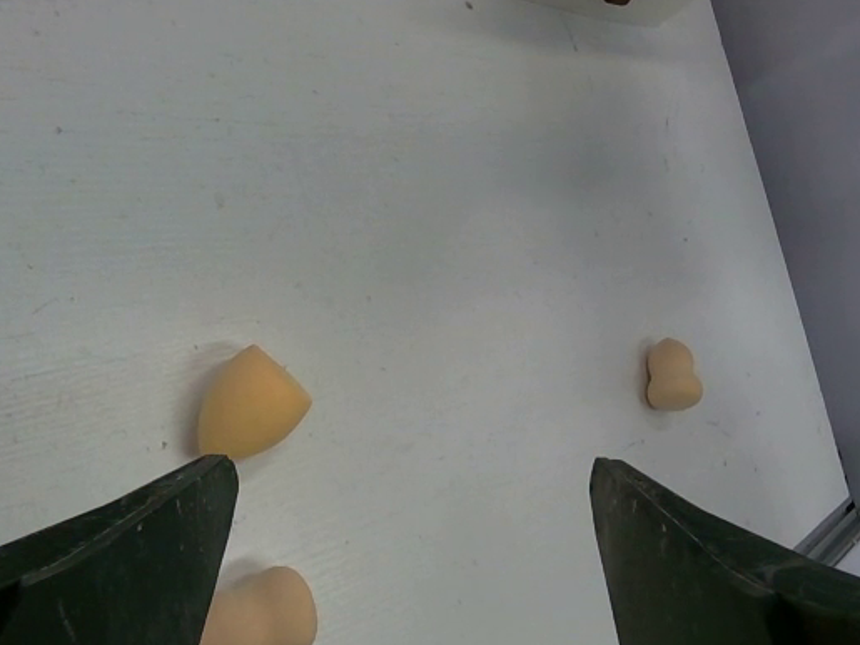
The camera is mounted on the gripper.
> From the camera's view, which way, right or left, would the cut-faced sponge at 251,401 need to slide to meet the gripper?
Right
> Are both of these false from the camera's view: 'the cut-faced sponge at 251,401 is right of the gripper' and 'the gripper is left of the cut-faced sponge at 251,401'?
Yes
